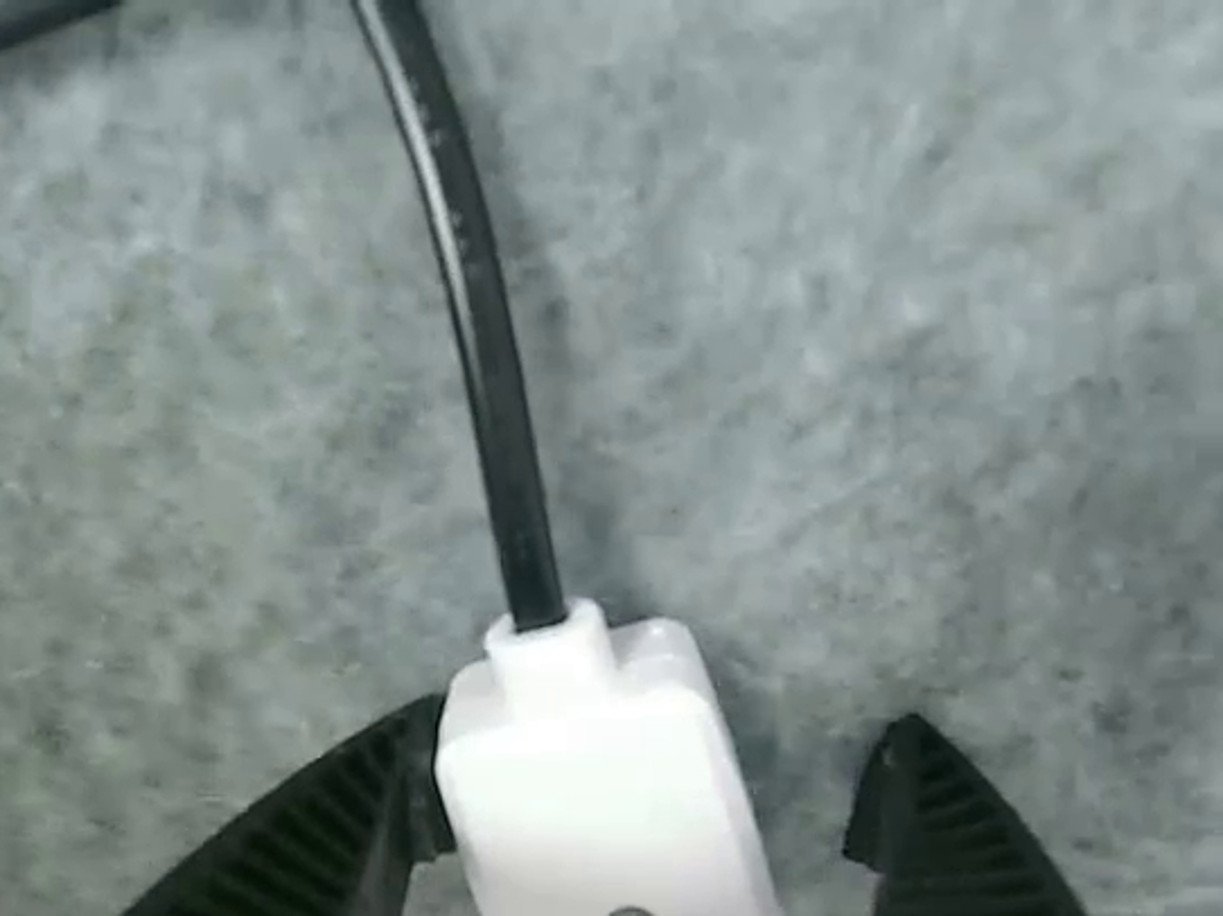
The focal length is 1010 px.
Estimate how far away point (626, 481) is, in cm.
12.5
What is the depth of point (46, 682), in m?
0.14
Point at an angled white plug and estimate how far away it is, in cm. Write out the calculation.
Position in the image: (587, 777)
Opposite edges: (473, 893), (750, 809)
Span in pixels = √((750 - 473)² + (893 - 809)²) = 289 px
Actual span ≈ 3.7 cm
Distance = focal length × actual span / span in pixels = 1010 × 3.7 / 289 = 12.9 cm
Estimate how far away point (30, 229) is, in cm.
11.7
